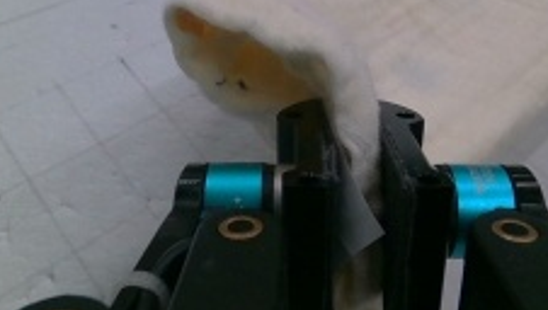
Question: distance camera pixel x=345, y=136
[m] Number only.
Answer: 0.091

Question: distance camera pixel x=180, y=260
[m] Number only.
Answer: 0.075

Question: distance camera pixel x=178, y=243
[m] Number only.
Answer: 0.076

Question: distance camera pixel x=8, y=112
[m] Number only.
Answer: 0.144

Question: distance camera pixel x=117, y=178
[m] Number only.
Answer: 0.137

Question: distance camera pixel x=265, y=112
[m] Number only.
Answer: 0.118

